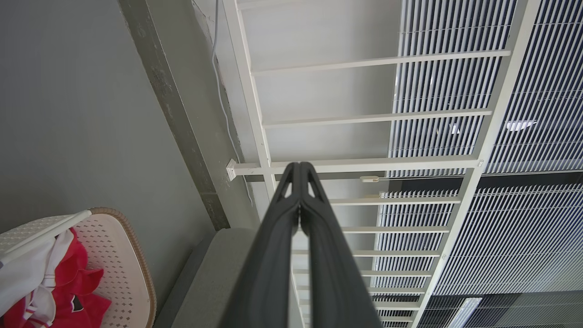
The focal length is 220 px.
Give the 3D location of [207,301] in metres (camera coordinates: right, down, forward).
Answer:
(-0.212, 0.370, 0.554)

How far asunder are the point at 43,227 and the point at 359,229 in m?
1.066

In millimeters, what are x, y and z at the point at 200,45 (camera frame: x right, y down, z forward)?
(-315, -389, 772)

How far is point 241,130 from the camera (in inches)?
42.65

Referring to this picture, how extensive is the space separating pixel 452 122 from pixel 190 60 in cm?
94.8

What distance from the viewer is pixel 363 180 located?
0.995 m

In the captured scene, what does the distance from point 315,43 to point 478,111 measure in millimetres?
620

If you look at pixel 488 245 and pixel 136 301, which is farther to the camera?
pixel 488 245

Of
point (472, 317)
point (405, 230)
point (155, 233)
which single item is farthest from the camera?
point (472, 317)

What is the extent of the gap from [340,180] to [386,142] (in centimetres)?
29.1

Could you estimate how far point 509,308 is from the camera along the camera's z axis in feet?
4.638

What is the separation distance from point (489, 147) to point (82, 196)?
1.182 m

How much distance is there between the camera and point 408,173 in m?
0.948

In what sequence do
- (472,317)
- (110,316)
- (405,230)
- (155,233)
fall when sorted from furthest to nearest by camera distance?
(472,317) > (405,230) > (155,233) > (110,316)

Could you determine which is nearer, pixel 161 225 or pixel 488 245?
pixel 161 225

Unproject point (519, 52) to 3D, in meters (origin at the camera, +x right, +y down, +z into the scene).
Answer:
(0.672, -0.305, 0.612)

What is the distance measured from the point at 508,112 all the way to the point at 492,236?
2.231ft

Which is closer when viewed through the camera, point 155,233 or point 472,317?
point 155,233

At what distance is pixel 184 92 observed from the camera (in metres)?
0.667

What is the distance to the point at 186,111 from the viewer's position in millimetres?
672

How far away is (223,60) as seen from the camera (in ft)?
3.015

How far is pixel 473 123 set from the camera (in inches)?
31.80

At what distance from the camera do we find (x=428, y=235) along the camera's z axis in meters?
1.071
